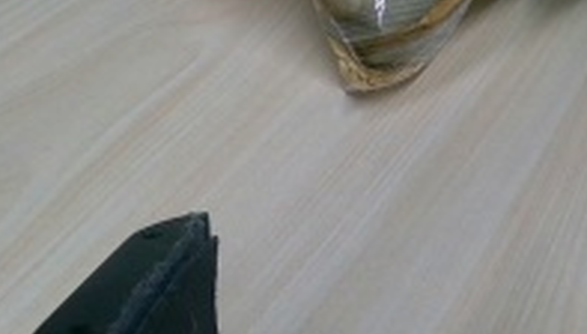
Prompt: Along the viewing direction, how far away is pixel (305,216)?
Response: 7.6 inches

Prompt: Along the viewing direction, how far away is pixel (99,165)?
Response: 8.3 inches

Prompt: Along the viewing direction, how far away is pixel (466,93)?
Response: 8.8 inches

